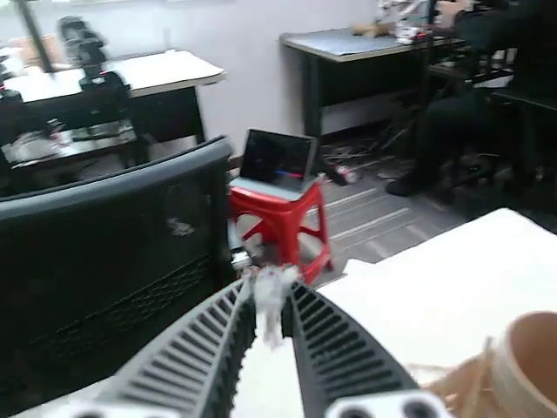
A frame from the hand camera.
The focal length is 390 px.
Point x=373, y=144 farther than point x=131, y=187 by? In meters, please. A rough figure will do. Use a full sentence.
The distance from the camera to point x=373, y=144 minus the distance to point x=131, y=187 comes out to 2.0 m.
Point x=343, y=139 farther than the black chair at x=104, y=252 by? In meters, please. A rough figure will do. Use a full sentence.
The distance from the camera to point x=343, y=139 minus the distance to the black chair at x=104, y=252 comes out to 2.0 m.
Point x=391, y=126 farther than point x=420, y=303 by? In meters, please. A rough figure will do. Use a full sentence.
The distance from the camera to point x=391, y=126 minus the distance to point x=420, y=303 comes out to 1.8 m.
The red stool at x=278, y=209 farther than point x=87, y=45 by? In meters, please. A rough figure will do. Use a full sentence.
The distance from the camera to the red stool at x=278, y=209 minus the distance to point x=87, y=45 comes out to 0.3 m.
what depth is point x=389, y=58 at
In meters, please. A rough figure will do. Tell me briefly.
The depth at point x=389, y=58 is 2.2 m.
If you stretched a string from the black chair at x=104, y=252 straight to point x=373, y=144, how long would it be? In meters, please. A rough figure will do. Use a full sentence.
The real-world distance between the black chair at x=104, y=252 and point x=373, y=144 is approximately 2.1 m.
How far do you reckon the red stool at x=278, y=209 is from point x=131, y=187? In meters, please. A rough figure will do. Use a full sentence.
The distance separating the red stool at x=278, y=209 and point x=131, y=187 is roughly 0.8 m.
